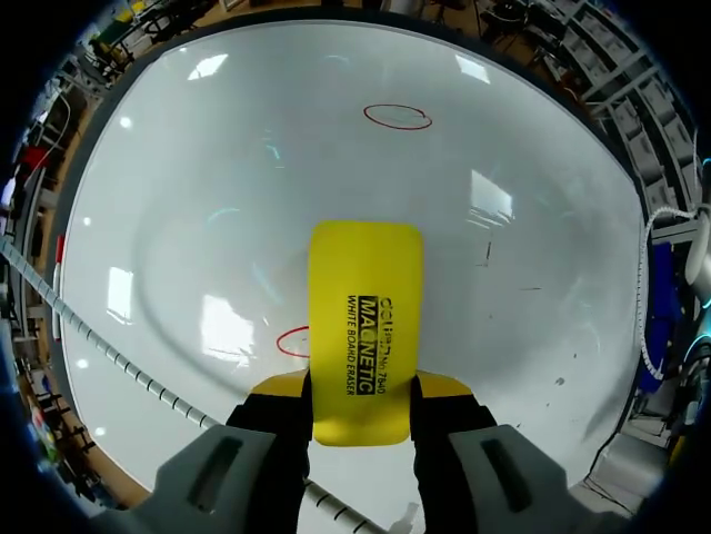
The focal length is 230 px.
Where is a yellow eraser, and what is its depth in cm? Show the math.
Position in the image: (363, 264)
Edges: (310, 333), (418, 333)
Size in pixels = 418 - 310 = 108 px
Physical size: about 4.3 cm
Distance = focal length * physical size / size in pixels = 230 * 4.3 / 108 = 9.2 cm
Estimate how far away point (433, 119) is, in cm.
13.8
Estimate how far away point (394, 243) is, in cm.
9.1
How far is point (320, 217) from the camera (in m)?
0.127
